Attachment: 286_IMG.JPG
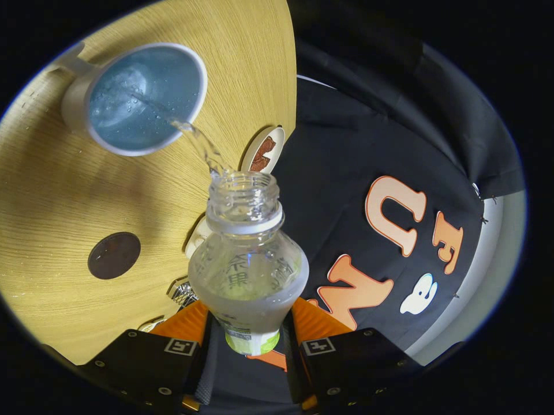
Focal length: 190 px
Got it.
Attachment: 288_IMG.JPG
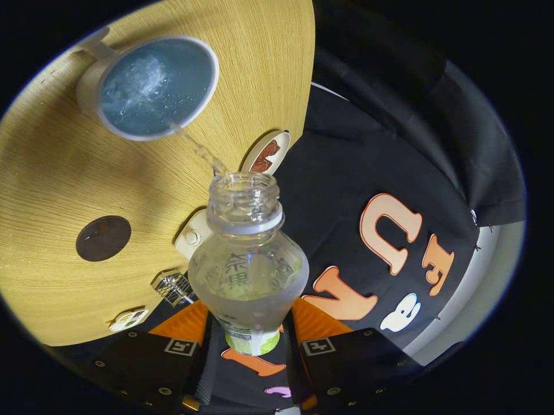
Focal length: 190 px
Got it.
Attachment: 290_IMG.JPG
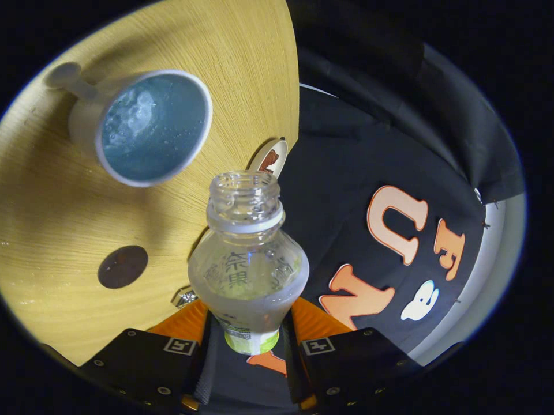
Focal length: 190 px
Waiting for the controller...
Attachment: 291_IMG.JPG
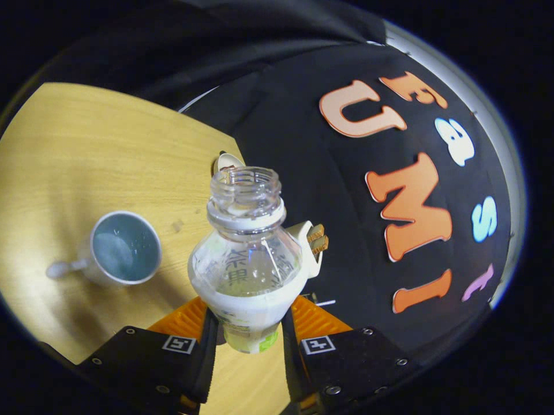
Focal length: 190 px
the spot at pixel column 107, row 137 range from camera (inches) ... 9.6
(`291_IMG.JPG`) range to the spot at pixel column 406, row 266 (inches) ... 21.8
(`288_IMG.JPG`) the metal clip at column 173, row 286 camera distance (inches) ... 17.5
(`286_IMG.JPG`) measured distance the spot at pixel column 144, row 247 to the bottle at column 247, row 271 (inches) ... 12.7
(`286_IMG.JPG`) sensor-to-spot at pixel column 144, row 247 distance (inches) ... 11.4
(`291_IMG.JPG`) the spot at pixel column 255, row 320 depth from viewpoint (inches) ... 3.3
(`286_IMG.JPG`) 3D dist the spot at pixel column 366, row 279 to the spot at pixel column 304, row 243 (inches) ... 11.5
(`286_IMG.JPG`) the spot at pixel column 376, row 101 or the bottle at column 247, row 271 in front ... bottle at column 247, row 271
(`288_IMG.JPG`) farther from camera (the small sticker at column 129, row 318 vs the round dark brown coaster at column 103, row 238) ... small sticker
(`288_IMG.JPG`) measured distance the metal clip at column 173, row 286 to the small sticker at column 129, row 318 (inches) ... 11.6
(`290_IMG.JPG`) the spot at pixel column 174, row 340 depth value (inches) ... 2.3
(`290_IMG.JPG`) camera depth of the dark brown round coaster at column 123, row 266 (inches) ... 9.2
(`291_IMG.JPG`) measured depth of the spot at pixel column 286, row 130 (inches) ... 28.6
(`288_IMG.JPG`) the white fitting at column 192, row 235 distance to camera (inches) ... 13.8
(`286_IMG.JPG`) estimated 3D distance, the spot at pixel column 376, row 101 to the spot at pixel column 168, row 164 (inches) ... 39.2
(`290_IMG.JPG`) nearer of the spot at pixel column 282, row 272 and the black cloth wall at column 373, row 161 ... spot at pixel column 282, row 272
